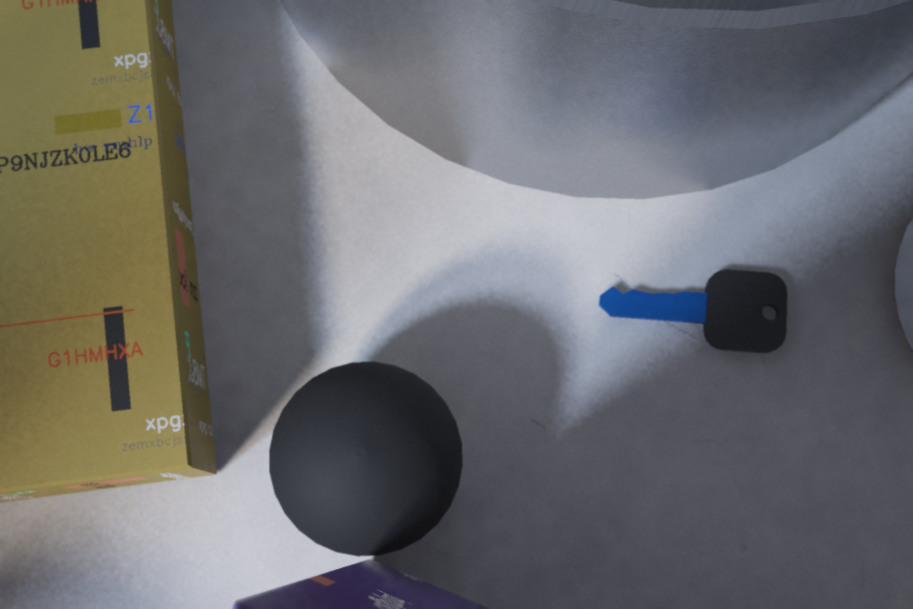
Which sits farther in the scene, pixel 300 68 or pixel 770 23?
pixel 300 68

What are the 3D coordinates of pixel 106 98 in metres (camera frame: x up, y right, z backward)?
(0.046, -0.079, -0.286)

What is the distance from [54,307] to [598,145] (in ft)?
0.402

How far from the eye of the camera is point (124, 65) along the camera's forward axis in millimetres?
287

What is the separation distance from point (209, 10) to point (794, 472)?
185 millimetres

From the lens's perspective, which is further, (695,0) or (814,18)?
(695,0)

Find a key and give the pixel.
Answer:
(716, 309)

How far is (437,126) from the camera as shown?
0.293m

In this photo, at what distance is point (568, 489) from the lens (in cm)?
30.3

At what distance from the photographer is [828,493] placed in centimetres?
30.3

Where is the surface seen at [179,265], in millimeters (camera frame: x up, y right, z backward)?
(9, -62, -287)

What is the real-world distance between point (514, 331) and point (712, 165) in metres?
0.062

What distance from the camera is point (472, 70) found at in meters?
0.245

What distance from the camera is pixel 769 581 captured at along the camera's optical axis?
11.78 inches

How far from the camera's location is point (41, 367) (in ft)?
0.901

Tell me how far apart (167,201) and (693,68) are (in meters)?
0.123

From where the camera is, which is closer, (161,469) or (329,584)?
(329,584)

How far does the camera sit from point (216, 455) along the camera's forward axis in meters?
0.303
